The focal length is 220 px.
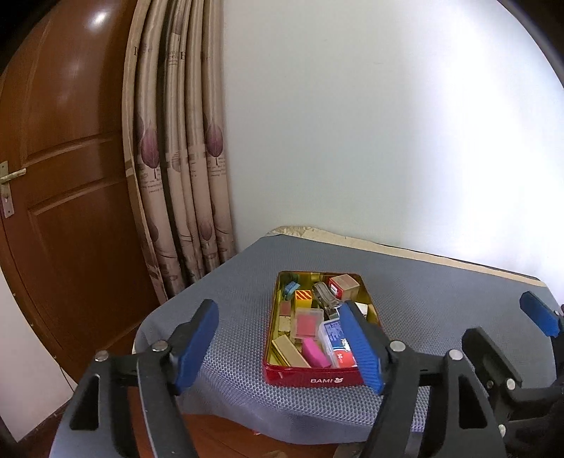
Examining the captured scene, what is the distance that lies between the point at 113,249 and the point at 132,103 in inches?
21.64

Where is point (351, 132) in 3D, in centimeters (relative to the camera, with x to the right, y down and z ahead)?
(23.7, -35.5, 60.4)

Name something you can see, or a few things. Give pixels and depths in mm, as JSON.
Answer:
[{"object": "pink eraser-like block", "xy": [314, 351], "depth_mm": 282}]

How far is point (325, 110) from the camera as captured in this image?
61.0 cm

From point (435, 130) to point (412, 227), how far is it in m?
0.334

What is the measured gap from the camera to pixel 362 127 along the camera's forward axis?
579mm

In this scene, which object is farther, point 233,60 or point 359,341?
point 233,60

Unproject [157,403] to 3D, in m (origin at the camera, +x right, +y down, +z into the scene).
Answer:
(-0.037, 0.049, 0.044)

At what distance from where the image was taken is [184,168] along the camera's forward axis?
726 mm

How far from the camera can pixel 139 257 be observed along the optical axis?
2.548ft

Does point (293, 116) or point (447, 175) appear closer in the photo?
point (447, 175)

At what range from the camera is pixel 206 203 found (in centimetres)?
84.1

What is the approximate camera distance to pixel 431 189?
1.789 feet

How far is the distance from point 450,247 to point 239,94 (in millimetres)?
985

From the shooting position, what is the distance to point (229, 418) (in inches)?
15.53

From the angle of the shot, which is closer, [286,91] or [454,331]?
[454,331]

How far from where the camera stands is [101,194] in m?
0.594

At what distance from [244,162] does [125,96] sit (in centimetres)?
55.0
